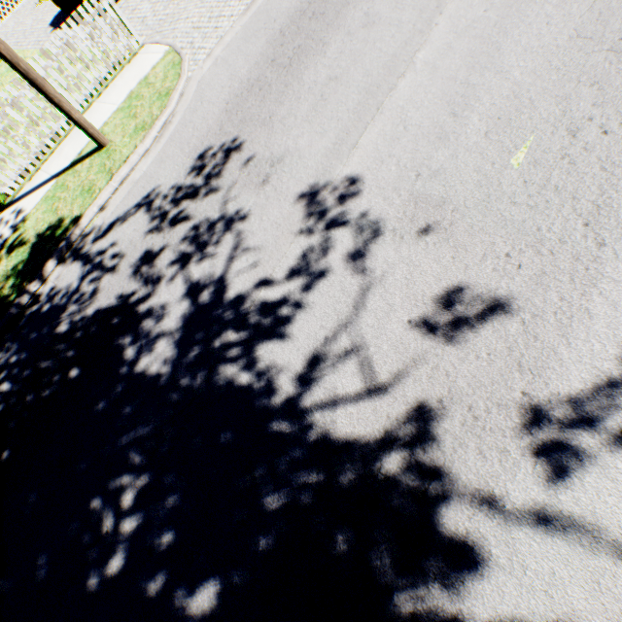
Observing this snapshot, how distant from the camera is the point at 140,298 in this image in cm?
467

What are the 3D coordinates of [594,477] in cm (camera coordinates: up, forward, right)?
(-122, 227, 207)

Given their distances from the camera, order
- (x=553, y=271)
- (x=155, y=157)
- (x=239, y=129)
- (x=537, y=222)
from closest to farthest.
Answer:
(x=553, y=271) < (x=537, y=222) < (x=239, y=129) < (x=155, y=157)

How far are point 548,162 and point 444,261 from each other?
153cm

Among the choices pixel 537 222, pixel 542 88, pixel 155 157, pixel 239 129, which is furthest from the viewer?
pixel 155 157

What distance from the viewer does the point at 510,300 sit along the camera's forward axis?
9.55 feet

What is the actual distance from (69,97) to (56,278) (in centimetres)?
526

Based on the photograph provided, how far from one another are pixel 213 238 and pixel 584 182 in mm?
4446

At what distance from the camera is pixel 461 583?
2.30 m

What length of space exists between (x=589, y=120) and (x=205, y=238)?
191 inches

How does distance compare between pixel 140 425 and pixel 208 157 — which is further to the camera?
pixel 208 157

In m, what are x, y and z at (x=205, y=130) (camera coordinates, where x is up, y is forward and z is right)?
(3.38, 5.82, -1.97)

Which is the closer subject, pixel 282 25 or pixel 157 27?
pixel 282 25

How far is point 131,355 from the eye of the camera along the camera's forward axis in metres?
4.29

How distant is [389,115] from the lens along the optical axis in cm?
433

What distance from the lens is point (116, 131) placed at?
6852mm

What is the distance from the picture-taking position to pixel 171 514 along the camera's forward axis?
3242mm

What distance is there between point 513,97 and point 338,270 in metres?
2.98

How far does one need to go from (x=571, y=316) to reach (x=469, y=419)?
1263 mm

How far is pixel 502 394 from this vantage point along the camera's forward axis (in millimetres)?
2656

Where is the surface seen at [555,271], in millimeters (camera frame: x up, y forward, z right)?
(364, 2877, 2261)

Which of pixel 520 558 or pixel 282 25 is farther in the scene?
pixel 282 25

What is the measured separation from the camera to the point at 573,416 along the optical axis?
8.02 ft
